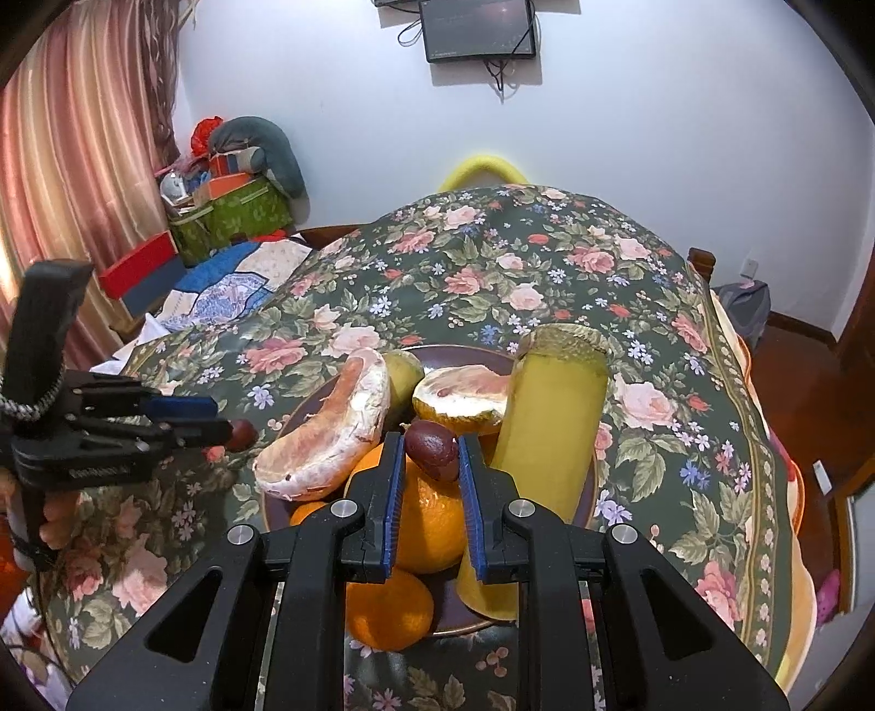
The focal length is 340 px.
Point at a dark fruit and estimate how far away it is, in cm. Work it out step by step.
Position in the image: (430, 443)
Edges: (431, 421), (431, 476)
Span in pixels = 476 - 421 = 55 px
Real span ≈ 2.0 cm
Depth = focal length × real span / span in pixels = 340 × 2.0 / 55 = 12.4 cm
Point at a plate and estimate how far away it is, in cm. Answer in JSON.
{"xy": [454, 618], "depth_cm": 11.6}
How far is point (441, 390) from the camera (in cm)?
16.8
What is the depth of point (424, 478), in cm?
12.9
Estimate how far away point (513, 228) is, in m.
0.435
